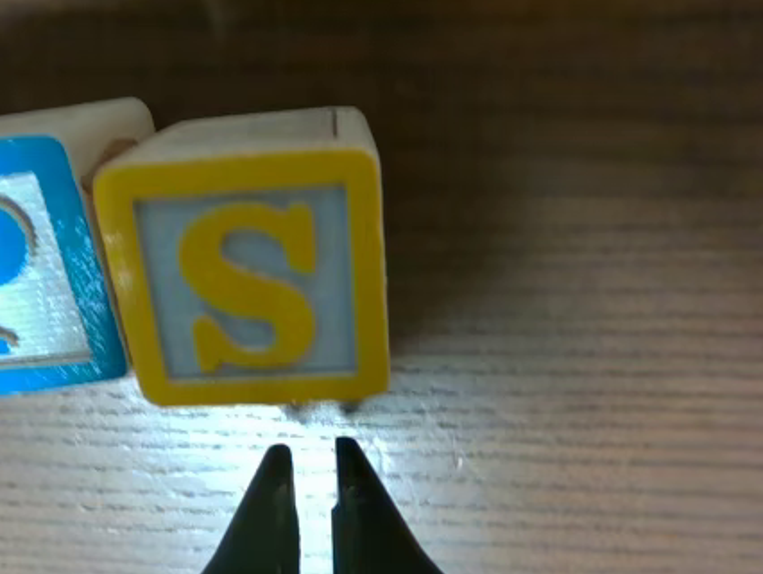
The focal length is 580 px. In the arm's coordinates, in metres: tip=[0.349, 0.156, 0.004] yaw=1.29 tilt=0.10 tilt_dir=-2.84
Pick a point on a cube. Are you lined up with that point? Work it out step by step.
Cube: at (239, 201)
Where the gripper would land: (302, 443)
Offset right in the image ≈ -0.006 m
Offset up in the image ≈ 0.052 m
Image right, in the arm's axes = (cos(yaw), sin(yaw)) = (cos(1.29), sin(1.29)) = (0.277, 0.961)
Image up, in the arm's axes = (-sin(yaw), cos(yaw)) = (-0.961, 0.277)
Move = offset right × image right + offset up × image up = -0.006 × (0.277, 0.961) + 0.052 × (-0.961, 0.277) = (-0.052, 0.009) m
Target = tip + move = (0.349, 0.156) + (-0.052, 0.009) = (0.297, 0.165) m
Distance to move = √((-0.052)² + 0.009²) = 0.053 m
Lined up (within 0.02 m)? 0.053 ≥ 0.02, so no
